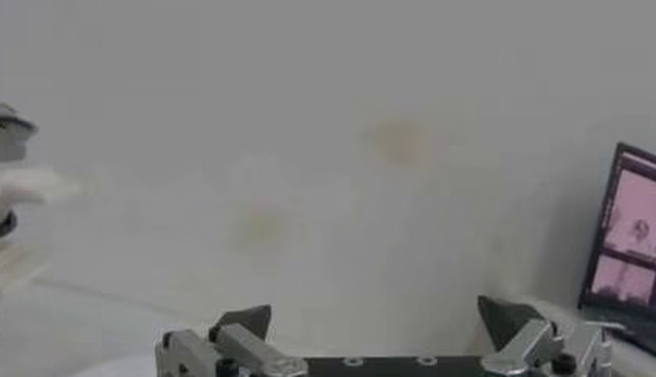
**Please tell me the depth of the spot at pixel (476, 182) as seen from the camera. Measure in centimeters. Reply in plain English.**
Relative to the camera, the spot at pixel (476, 182) sits at a depth of 75.0 centimeters.

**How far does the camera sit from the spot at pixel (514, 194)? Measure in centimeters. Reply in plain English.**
The camera is separated from the spot at pixel (514, 194) by 76.3 centimeters.

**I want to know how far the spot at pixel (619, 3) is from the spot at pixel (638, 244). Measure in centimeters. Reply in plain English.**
The Euclidean distance from the spot at pixel (619, 3) to the spot at pixel (638, 244) measures 36.8 centimeters.

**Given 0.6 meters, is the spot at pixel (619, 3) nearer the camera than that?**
no

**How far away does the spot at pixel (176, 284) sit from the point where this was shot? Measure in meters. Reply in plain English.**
In camera coordinates, the spot at pixel (176, 284) has a depth of 0.691 meters.

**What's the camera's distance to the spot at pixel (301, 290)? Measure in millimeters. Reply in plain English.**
Looking through the camera, the spot at pixel (301, 290) is about 722 millimeters away.

